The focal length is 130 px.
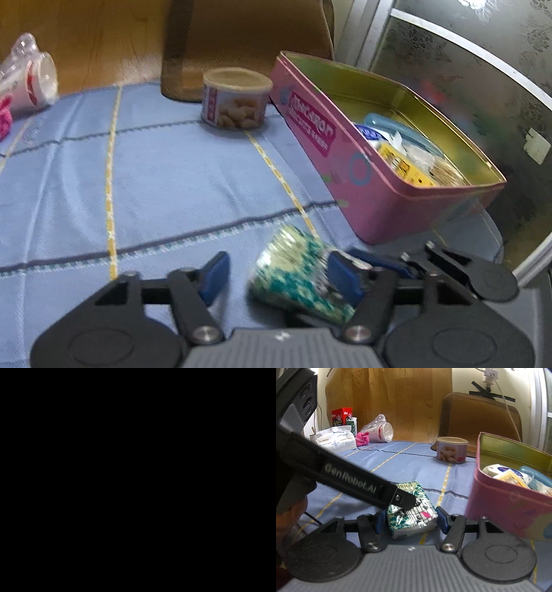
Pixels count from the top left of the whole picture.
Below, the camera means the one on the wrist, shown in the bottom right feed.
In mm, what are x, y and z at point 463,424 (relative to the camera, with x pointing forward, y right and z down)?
(474, 221, -224)

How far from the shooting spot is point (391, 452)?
1.322 ft

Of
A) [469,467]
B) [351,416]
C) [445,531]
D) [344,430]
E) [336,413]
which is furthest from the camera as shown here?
[351,416]

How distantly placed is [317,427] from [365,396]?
1.660 ft

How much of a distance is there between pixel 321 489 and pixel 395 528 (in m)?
0.200

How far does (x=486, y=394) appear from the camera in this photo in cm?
40.5

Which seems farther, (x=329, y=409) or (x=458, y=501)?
(x=329, y=409)

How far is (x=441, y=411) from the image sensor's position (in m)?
0.509

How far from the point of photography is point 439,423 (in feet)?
1.778

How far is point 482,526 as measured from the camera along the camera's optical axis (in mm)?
71

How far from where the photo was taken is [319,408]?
0.671m

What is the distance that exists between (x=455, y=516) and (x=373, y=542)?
0.065 m

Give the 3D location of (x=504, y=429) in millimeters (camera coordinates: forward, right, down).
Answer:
(398, 388, -204)

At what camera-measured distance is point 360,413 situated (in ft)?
2.066

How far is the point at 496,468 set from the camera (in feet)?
0.743

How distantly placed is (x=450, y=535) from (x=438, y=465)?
247 millimetres

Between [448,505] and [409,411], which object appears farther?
[409,411]

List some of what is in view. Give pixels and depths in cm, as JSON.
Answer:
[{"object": "plastic-wrapped cup", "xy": [381, 430], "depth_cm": 52.3}, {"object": "red box", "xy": [341, 415], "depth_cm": 52.3}, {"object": "blue tablecloth", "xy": [407, 460], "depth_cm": 33.0}, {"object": "white wipes pack", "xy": [336, 438], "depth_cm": 40.8}, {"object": "soft tissue pack", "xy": [412, 511], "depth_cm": 12.5}]
